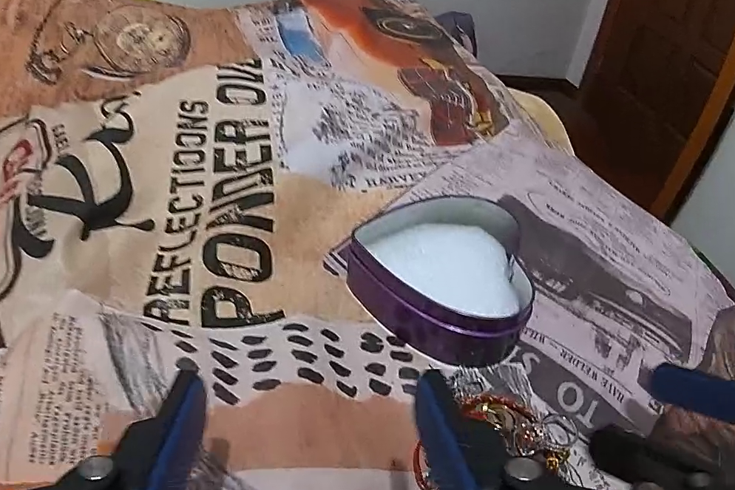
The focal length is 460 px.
[INFO] the purple heart-shaped tin measured width (centimetres): 8.8
[INFO] the jewelry compared to the newspaper-print cover, nearer: jewelry
[INFO] Euclidean distance the jewelry at (520, 418) to the purple heart-shaped tin at (427, 322) (centimetres): 6.6
